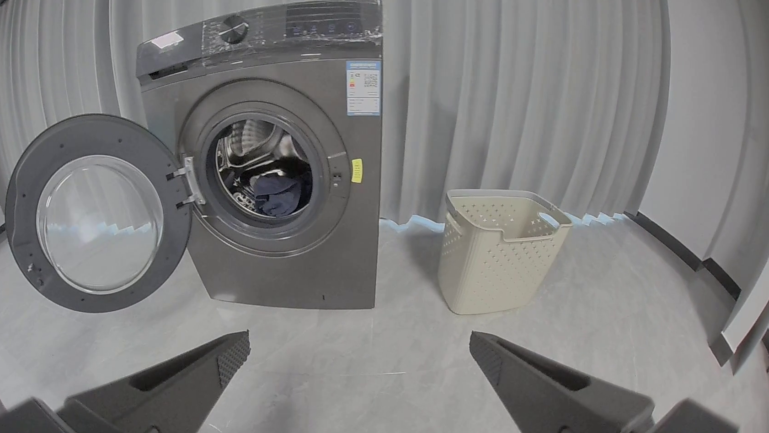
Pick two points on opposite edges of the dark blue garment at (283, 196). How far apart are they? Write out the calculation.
True span ≈ 13.6 cm
Edge pixels: (255, 196), (300, 196)
Span in the image = 300 − 255 = 45 px
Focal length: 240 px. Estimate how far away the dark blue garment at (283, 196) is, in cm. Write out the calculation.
Distance from the camera = focal length × true span ÷ span in the image = 240 × 13.6 ÷ 45 = 72.5 cm
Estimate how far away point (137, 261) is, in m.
0.454
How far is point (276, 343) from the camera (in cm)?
65.6
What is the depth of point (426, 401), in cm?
49.4
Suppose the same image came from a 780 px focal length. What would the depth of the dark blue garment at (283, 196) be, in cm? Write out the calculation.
Distance from the camera = focal length × true span ÷ span in the image = 780 × 13.6 ÷ 45 = 235.7 cm
